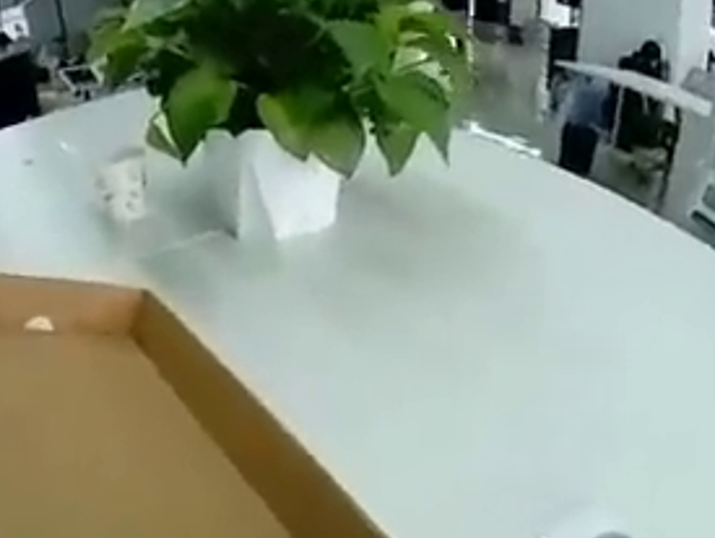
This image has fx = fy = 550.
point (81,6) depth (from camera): 201.9 in.
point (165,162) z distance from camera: 33.1 in.
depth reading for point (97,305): 14.7 in.
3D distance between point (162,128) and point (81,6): 239.3 in.
